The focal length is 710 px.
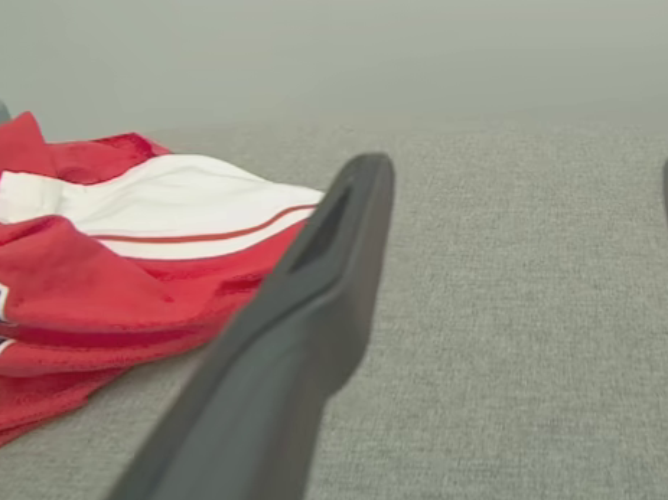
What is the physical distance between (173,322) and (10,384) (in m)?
0.054

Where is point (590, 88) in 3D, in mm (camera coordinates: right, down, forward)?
(266, -167, 706)

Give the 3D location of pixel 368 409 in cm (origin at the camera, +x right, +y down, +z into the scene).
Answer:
(1.4, 5.7, 27.0)

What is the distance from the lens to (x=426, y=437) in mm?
254

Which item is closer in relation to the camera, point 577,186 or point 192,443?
point 192,443

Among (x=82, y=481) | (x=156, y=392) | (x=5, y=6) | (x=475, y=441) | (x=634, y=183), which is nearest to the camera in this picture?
(x=475, y=441)

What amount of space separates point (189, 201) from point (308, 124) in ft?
0.535

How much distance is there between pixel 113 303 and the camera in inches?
11.89

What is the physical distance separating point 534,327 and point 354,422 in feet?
0.249

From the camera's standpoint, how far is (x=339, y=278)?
0.083 metres

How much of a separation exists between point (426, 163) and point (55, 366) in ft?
0.693

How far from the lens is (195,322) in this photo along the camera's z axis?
29.8cm

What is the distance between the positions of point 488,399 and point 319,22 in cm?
59.3

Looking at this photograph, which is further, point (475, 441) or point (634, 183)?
point (634, 183)

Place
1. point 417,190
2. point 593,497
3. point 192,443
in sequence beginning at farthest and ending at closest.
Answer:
1. point 417,190
2. point 593,497
3. point 192,443

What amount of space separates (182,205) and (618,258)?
0.665ft

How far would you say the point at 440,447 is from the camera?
0.249 metres

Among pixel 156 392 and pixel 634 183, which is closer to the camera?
pixel 156 392

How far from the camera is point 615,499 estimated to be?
21.8 cm

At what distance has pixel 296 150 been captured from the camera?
467 mm

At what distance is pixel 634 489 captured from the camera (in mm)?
218

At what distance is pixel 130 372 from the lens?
1.033 feet

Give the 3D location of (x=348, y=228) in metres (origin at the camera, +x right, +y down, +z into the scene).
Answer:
(0.002, -0.002, 0.089)
